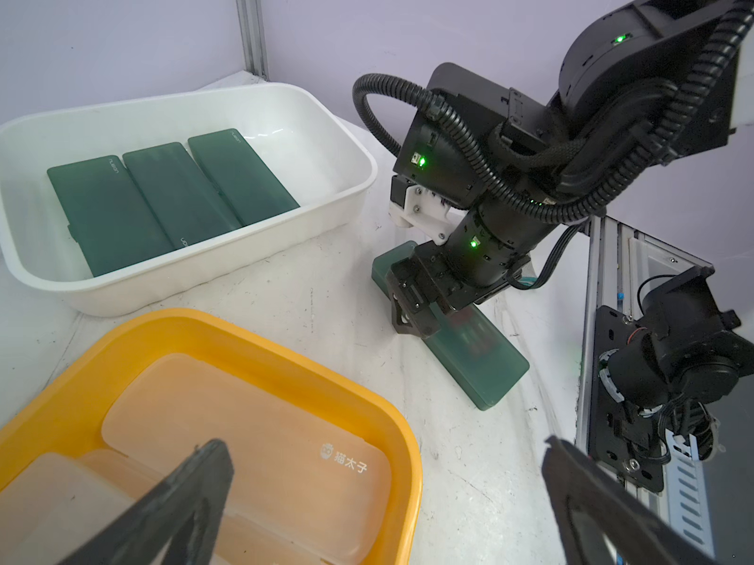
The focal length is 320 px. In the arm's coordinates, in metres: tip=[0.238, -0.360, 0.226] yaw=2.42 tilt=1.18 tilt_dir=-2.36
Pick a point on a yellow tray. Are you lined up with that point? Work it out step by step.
Yellow tray: at (290, 355)
Where the gripper would land if lowered vertically: (351, 521)
Offset right in the image ≈ -0.057 m
Offset up in the image ≈ 0.094 m
Image right, in the arm's axes = (cos(yaw), sin(yaw)) = (cos(2.42), sin(2.42)) = (-0.751, 0.661)
Image up, in the arm's axes = (-sin(yaw), cos(yaw)) = (-0.661, -0.751)
Move = offset right × image right + offset up × image up = -0.057 × (-0.751, 0.661) + 0.094 × (-0.661, -0.751) = (-0.019, -0.108) m
Goal = tip + move = (0.238, -0.360) + (-0.019, -0.108) = (0.219, -0.468) m
Length of the move = √((-0.019)² + (-0.108)²) = 0.110 m
Lined up (within 0.02 m)? 0.110 ≥ 0.02, so no
